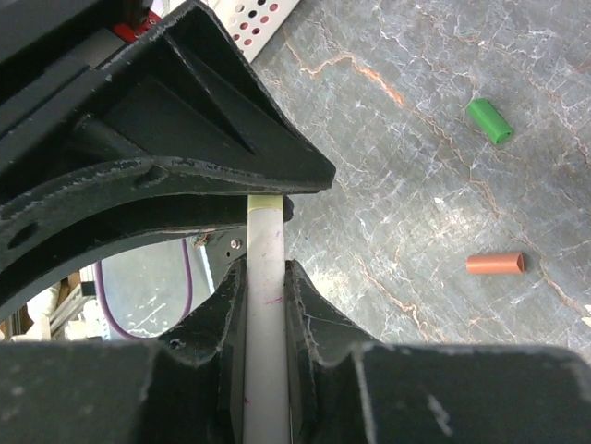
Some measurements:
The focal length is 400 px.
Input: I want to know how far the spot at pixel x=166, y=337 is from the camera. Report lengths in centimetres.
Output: 7.8 cm.
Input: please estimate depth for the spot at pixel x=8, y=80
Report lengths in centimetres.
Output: 8.9 cm.
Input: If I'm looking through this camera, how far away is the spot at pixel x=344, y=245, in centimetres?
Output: 34.2 cm.
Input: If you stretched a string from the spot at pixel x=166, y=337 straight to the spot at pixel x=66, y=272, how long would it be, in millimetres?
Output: 68 mm.
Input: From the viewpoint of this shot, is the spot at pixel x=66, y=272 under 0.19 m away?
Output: Yes.
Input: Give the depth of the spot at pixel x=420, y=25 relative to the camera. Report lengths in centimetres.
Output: 30.1 cm.
